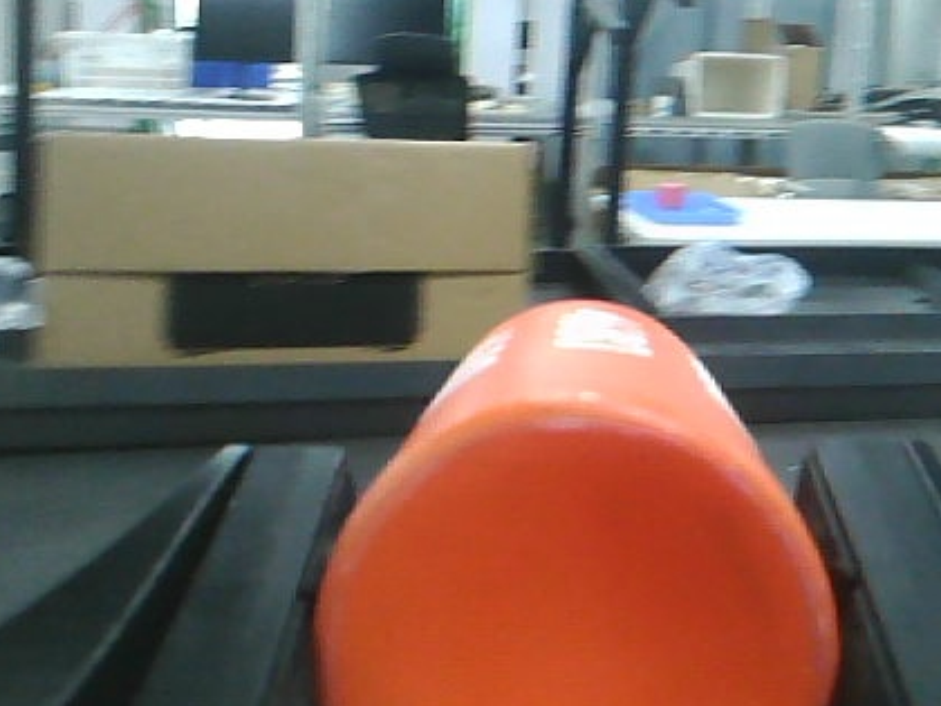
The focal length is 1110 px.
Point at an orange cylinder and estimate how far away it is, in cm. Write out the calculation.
Position in the image: (581, 608)
Opposite edges: (337, 542), (812, 542)
Size in pixels = 812 - 337 = 475 px
Real size ≈ 4.1 cm
Distance = focal length * real size / size in pixels = 1110 * 4.1 / 475 = 9.6 cm
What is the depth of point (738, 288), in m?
1.831
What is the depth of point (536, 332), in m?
0.135
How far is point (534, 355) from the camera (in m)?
0.115
